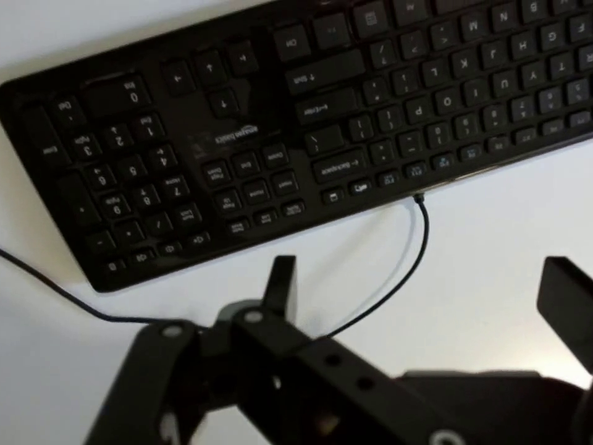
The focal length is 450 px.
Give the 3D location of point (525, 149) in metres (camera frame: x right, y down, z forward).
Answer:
(0.154, -0.049, 0.294)

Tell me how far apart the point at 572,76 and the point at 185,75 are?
0.238 m

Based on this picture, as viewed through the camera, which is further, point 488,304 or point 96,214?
point 488,304

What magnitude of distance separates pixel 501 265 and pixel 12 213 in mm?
350

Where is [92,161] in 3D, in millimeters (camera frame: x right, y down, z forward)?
(-121, -37, 280)

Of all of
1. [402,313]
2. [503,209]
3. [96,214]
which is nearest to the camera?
[96,214]

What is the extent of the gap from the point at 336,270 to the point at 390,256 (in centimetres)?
4.3

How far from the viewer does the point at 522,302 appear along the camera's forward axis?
36.9 cm

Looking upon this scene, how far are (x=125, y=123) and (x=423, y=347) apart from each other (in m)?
0.284

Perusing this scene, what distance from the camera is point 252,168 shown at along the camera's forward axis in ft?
0.933

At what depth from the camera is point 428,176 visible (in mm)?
298

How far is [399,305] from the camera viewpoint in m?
0.359

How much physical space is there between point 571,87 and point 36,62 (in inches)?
12.71

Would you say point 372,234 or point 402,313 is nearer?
point 372,234

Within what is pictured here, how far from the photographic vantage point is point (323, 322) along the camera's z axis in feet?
1.181

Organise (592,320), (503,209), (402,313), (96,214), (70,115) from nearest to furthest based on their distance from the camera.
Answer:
(592,320) < (70,115) < (96,214) < (503,209) < (402,313)

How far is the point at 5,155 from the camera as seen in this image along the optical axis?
0.288m

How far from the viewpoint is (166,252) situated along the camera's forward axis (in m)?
0.301

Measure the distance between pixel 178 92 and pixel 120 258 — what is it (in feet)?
0.374

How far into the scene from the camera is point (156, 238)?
0.300 metres

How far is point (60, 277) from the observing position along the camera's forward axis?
325mm

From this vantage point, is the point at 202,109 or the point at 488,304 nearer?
the point at 202,109

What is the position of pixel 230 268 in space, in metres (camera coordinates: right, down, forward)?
(-0.048, 0.033, 0.334)
